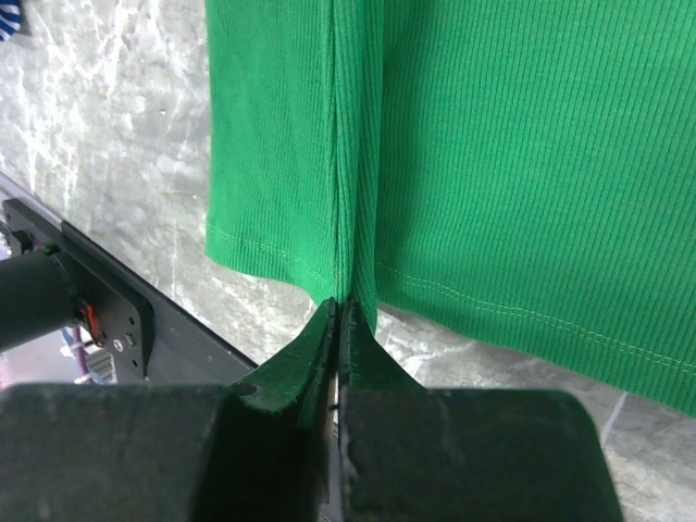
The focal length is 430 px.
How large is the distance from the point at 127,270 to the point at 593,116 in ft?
0.955

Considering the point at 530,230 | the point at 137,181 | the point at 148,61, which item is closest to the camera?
the point at 530,230

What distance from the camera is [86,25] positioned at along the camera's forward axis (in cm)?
22.9

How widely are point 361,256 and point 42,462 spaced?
12.5cm

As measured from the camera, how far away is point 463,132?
0.429ft

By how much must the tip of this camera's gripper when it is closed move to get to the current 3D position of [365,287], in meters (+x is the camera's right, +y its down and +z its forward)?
(0.009, -0.008, 0.005)

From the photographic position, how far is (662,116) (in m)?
0.103

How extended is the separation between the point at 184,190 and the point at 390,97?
13.6 cm

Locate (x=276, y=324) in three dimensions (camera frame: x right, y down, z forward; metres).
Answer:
(-0.041, 0.034, 0.219)

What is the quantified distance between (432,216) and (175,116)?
145 millimetres

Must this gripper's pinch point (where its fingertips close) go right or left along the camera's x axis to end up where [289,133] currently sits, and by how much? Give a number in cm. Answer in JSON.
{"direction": "left", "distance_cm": 2.0}

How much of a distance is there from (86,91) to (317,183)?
188 millimetres

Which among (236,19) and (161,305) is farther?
(161,305)

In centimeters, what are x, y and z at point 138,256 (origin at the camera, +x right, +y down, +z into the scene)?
(-14.3, -0.2, 27.9)

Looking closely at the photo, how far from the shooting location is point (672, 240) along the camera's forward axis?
109 mm

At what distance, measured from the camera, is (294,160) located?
0.544ft

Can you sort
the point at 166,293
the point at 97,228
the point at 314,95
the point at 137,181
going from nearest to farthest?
the point at 314,95, the point at 137,181, the point at 166,293, the point at 97,228

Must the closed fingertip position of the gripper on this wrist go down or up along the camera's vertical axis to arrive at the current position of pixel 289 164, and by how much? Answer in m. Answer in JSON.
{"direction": "up", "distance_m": 0.055}

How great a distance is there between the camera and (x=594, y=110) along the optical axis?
0.362 feet

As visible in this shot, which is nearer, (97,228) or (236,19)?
(236,19)

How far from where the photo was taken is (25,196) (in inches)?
14.05

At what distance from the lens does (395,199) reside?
0.150 metres

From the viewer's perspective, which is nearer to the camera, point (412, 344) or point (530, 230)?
point (530, 230)

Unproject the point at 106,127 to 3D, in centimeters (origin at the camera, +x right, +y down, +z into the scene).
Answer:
(-14.9, -7.8, 25.2)

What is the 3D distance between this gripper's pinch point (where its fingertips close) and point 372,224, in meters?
0.032

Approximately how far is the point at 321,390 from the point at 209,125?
0.537 ft

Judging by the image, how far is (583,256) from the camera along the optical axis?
12.2cm
